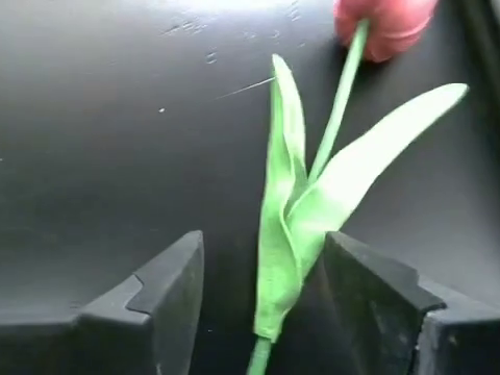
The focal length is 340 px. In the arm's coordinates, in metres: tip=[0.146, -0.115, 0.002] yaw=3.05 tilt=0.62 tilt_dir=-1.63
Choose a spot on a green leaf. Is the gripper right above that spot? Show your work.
Green leaf: pixel (327, 203)
Spot straight below the gripper: (272, 245)
Offset right in the image ≈ 0.018 m
Offset up in the image ≈ 0.013 m
Image right, in the arm's axes = (cos(yaw), sin(yaw)) = (cos(3.05), sin(3.05)) = (-0.996, 0.091)
Image up, in the arm's axes = (-sin(yaw), cos(yaw)) = (-0.091, -0.996)
Move = offset right × image right + offset up × image up = 0.018 × (-0.996, 0.091) + 0.013 × (-0.091, -0.996) = (-0.019, -0.011) m
Goal = tip + move = (0.146, -0.115) + (-0.019, -0.011) = (0.127, -0.126) m
Length of the move = √((-0.019)² + (-0.011)²) = 0.022 m
Lined up (within 0.02 m)? 0.022 ≥ 0.02, so no
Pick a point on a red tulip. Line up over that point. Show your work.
Red tulip: pixel (398, 17)
Spot straight below the gripper: (272, 245)
Offset right in the image ≈ 0.041 m
Offset up in the image ≈ 0.073 m
Image right, in the arm's axes = (cos(yaw), sin(yaw)) = (cos(3.05), sin(3.05)) = (-0.996, 0.091)
Image up, in the arm's axes = (-sin(yaw), cos(yaw)) = (-0.091, -0.996)
Move = offset right × image right + offset up × image up = 0.041 × (-0.996, 0.091) + 0.073 × (-0.091, -0.996) = (-0.047, -0.069) m
Goal = tip + move = (0.146, -0.115) + (-0.047, -0.069) = (0.099, -0.184) m
Length of the move = √((-0.047)² + (-0.069)²) = 0.083 m
Lined up before the move (within 0.02 m)? 0.083 ≥ 0.02, so no
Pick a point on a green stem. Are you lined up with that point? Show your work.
Green stem: pixel (354, 55)
Spot straight below the gripper: (272, 245)
Offset right in the image ≈ 0.030 m
Offset up in the image ≈ 0.066 m
Image right, in the arm's axes = (cos(yaw), sin(yaw)) = (cos(3.05), sin(3.05)) = (-0.996, 0.091)
Image up, in the arm's axes = (-sin(yaw), cos(yaw)) = (-0.091, -0.996)
Move = offset right × image right + offset up × image up = 0.030 × (-0.996, 0.091) + 0.066 × (-0.091, -0.996) = (-0.036, -0.063) m
Goal = tip + move = (0.146, -0.115) + (-0.036, -0.063) = (0.110, -0.178) m
Length of the move = √((-0.036)² + (-0.063)²) = 0.073 m
Lined up (within 0.02 m)? 0.073 ≥ 0.02, so no
